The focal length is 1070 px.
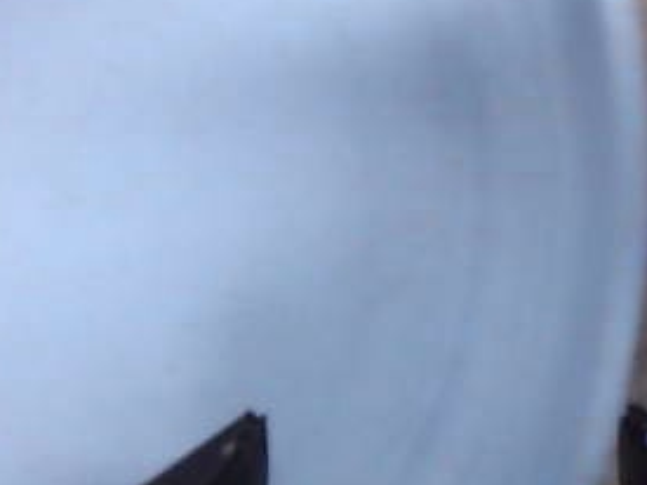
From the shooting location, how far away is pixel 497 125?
14.6cm

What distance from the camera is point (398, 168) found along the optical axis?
158 mm

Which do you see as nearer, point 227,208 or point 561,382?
point 561,382

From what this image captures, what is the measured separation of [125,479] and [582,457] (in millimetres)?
84

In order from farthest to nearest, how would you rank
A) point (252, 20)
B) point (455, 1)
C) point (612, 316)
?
point (252, 20) > point (455, 1) > point (612, 316)

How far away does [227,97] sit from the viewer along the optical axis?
175 millimetres

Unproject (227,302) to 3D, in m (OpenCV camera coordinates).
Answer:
(-0.015, 0.010, 0.173)

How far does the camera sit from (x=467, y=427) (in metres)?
0.144

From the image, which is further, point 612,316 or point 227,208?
point 227,208

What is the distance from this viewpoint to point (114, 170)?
0.603 feet

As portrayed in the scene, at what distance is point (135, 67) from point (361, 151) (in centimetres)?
4.5

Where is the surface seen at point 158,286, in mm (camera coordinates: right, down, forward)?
(-27, 7, 179)

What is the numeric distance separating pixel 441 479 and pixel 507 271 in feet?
0.097

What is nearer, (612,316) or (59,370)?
(612,316)

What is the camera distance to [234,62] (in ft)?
0.573

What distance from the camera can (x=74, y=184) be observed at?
0.613ft

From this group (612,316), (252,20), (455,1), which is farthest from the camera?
(252,20)

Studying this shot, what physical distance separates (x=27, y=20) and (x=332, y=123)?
62mm

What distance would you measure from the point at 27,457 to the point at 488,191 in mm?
92

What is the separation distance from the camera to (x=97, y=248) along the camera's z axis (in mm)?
184

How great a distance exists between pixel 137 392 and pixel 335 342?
0.037 metres

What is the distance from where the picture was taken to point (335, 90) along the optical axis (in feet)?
0.541

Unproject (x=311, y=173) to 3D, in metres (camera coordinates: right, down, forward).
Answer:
(-0.002, -0.011, 0.167)
